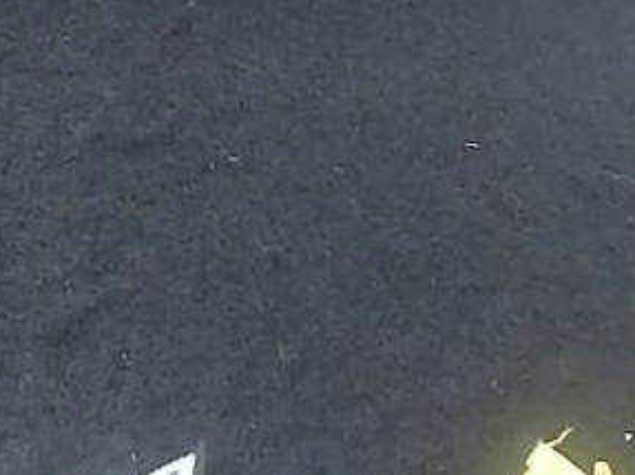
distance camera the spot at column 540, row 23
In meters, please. ~0.316 m
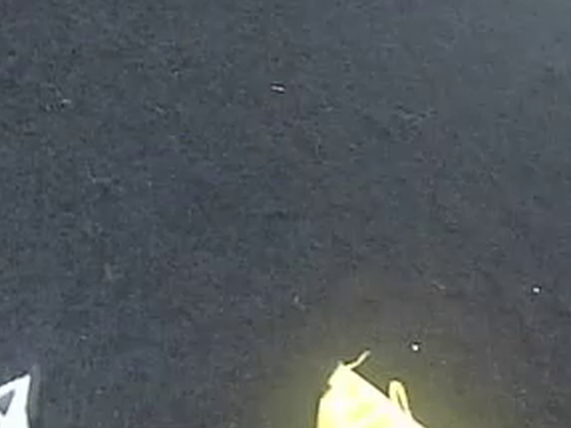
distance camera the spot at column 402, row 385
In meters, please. ~0.234 m
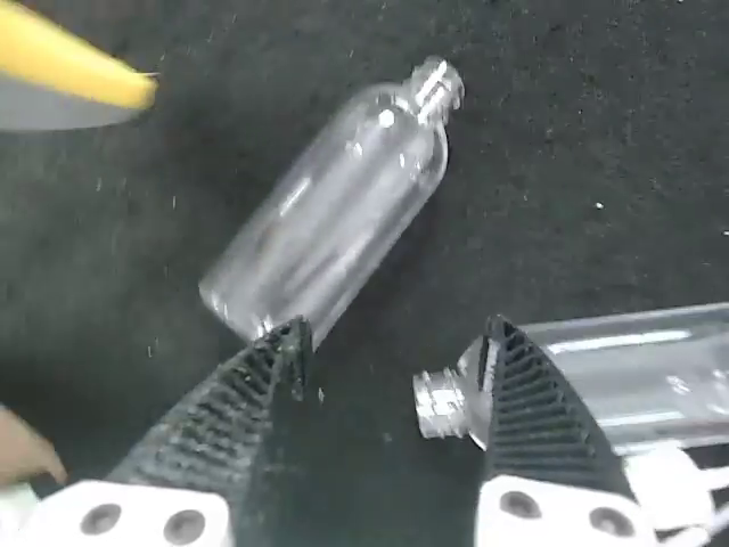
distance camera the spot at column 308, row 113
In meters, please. ~0.205 m
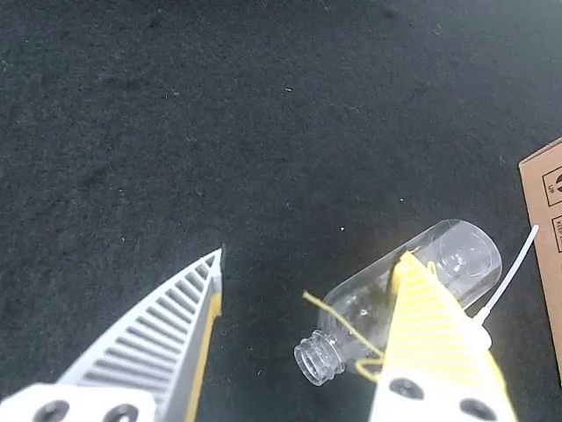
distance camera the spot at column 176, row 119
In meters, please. ~0.216 m
